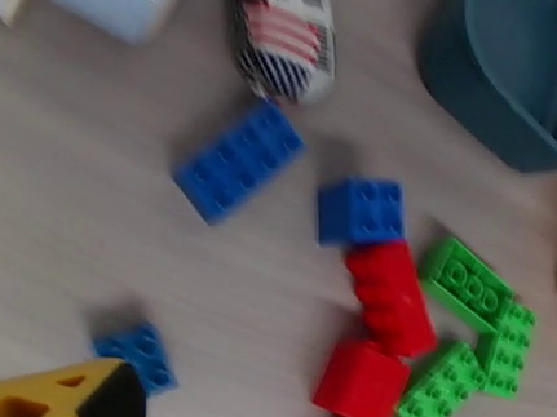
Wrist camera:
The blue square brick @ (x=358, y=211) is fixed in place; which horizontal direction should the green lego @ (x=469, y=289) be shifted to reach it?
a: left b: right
a
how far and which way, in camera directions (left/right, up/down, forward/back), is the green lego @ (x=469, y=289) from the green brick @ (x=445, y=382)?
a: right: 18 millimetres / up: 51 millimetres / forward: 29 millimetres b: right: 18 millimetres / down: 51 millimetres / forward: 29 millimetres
a
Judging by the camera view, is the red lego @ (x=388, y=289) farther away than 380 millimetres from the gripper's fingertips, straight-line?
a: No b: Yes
a
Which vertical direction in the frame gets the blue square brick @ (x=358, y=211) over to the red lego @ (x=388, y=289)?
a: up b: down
b
